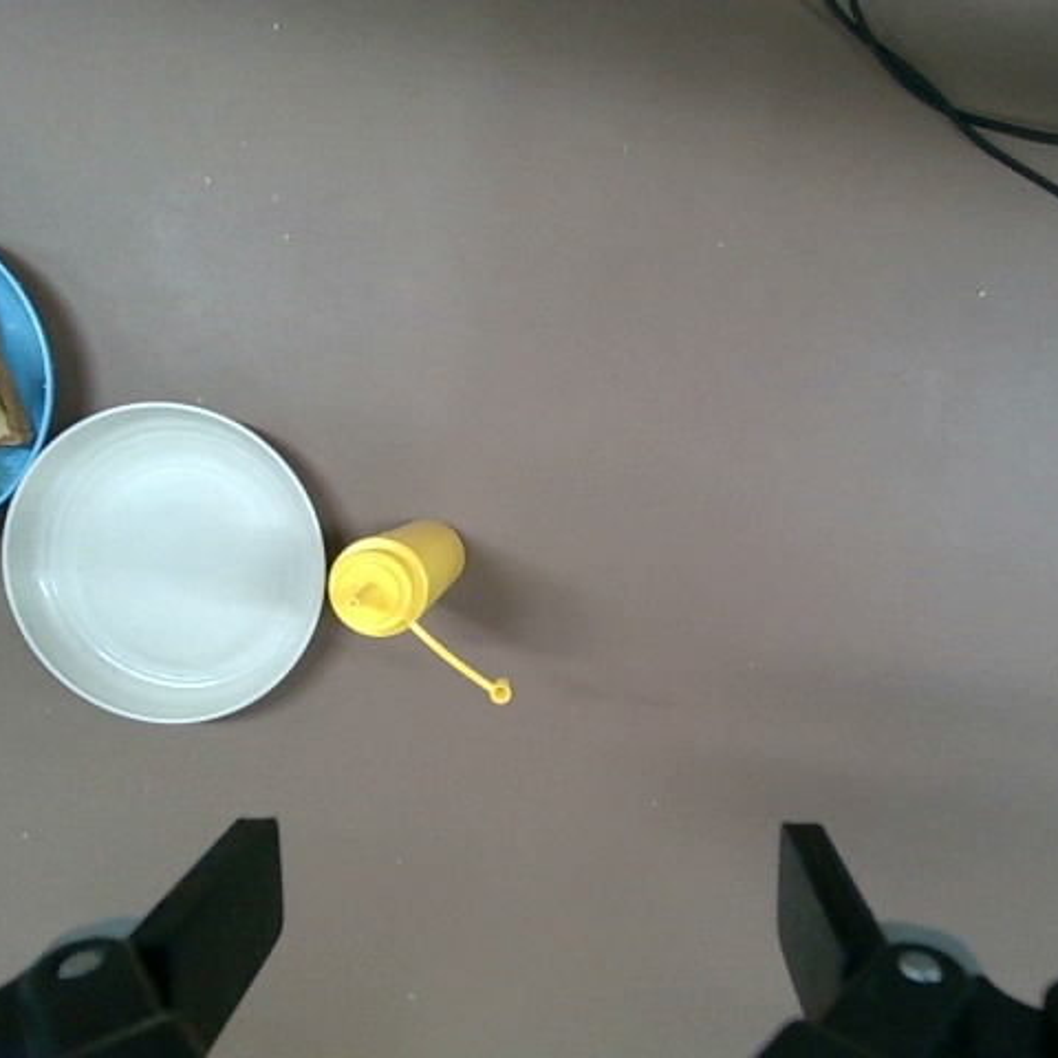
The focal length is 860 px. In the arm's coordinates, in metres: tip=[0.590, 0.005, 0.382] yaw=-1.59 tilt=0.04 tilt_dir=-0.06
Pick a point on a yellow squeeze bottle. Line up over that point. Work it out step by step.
Yellow squeeze bottle: pixel (384, 578)
Spot straight below the gripper: (570, 582)
Error right in the image ≈ -0.083 m
Error up in the image ≈ 0.022 m
Image right, in the arm's axes = (cos(yaw), sin(yaw)) = (cos(-1.59), sin(-1.59)) = (-0.019, -1.000)
Image up, in the arm's axes = (-sin(yaw), cos(yaw)) = (1.000, -0.019)
Move = error right × image right + error up × image up = -0.083 × (-0.019, -1.000) + 0.022 × (1.000, -0.019) = (0.024, 0.083) m
Goal = tip + move = (0.590, 0.005) + (0.024, 0.083) = (0.614, 0.088) m
Length of the move = √(0.024² + 0.083²) = 0.086 m
Lined up to begin with (within 0.02 m)? 0.086 ≥ 0.02, so no
